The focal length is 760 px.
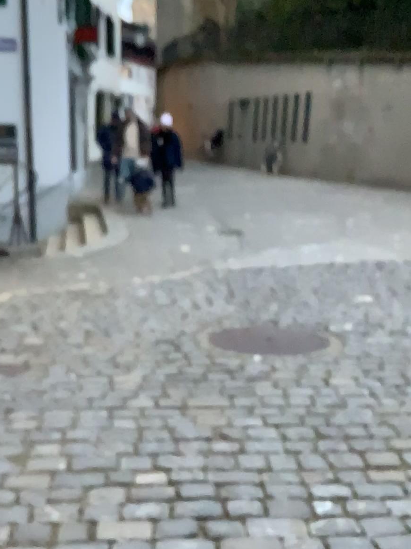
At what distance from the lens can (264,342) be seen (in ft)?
15.5

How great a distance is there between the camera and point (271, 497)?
8.83 feet

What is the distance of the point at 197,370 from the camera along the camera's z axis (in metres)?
4.12

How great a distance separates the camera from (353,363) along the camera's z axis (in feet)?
14.1

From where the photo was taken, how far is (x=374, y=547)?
2352 mm

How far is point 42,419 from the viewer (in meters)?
3.38

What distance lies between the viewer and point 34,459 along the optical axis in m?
2.98

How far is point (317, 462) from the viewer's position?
2.98m

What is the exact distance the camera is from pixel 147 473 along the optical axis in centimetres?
288
